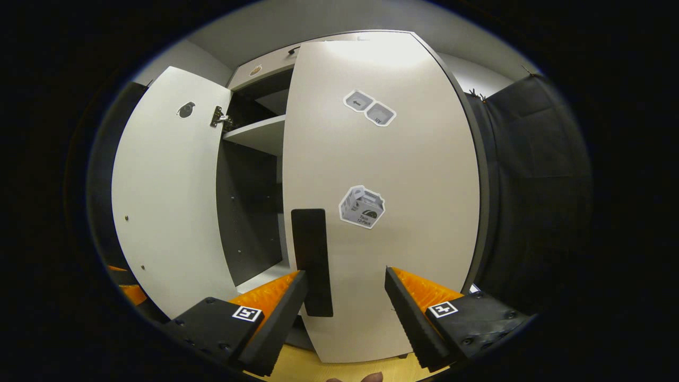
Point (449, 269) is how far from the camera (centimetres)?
18 centimetres
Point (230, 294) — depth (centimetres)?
29 centimetres
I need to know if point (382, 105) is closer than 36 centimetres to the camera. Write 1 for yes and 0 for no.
1
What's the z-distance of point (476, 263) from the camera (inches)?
7 inches
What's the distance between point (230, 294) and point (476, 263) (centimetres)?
52 centimetres
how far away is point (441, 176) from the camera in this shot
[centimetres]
19 centimetres
